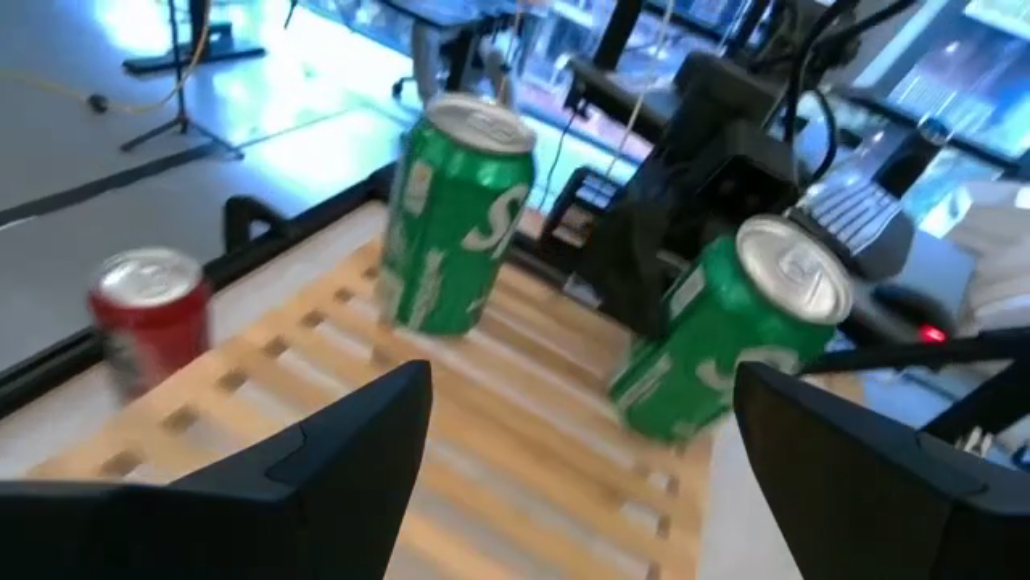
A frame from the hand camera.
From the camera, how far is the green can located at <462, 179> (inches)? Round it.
Approximately 9 inches
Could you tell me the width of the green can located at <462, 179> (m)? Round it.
Approximately 0.06 metres
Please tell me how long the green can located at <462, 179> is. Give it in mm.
Approximately 122 millimetres
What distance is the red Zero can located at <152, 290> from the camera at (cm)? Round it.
Approximately 32 centimetres
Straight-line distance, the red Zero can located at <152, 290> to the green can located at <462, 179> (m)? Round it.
Approximately 0.23 metres
